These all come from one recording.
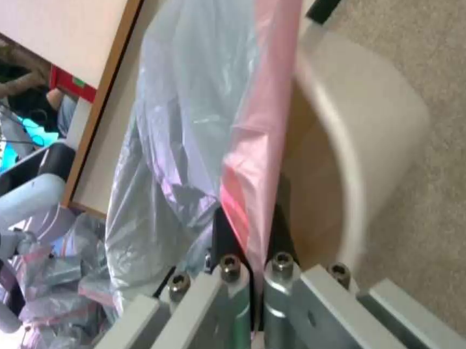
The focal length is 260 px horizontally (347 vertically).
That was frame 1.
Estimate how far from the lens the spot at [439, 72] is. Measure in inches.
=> 17.4
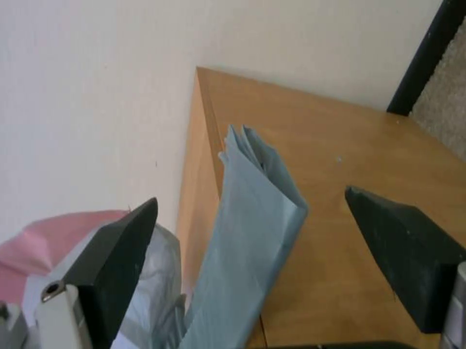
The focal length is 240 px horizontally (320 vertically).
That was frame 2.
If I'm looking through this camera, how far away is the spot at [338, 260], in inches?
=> 7.2
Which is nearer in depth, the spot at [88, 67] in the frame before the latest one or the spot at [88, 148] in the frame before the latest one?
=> spot at [88, 148] in the frame before the latest one
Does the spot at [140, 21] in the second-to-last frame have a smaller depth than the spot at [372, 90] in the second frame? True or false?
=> true
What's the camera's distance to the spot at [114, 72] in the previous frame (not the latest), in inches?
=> 13.6
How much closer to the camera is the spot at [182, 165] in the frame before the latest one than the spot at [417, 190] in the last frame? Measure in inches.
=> 5.3
